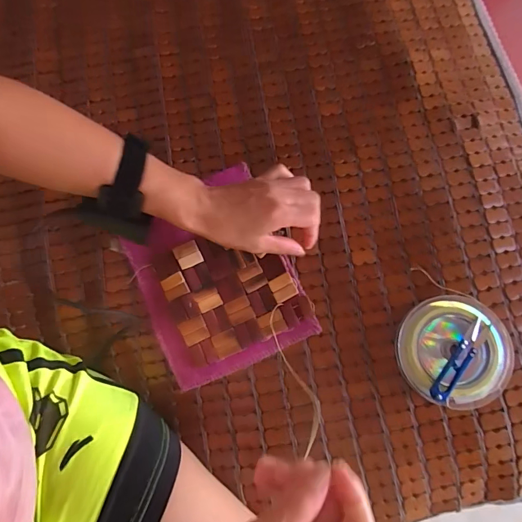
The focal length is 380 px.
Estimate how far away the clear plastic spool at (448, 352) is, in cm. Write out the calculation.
Edge pixels: (396, 352), (514, 352)
Actual size ≈ 12.8 cm
Size in the image = 514 - 396 = 118 px
Distance = focal length × actual size / size in the image = 380 × 12.8 / 118 = 41.2 cm
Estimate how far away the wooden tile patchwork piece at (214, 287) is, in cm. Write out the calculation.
Edge pixels: (156, 219), (225, 377)
Actual size ≈ 20.3 cm
Size in the image = √((225 - 156)² + (377 - 219)²) = 172 px
Distance = focal length × actual size / size in the image = 380 × 20.3 / 172 = 44.8 cm
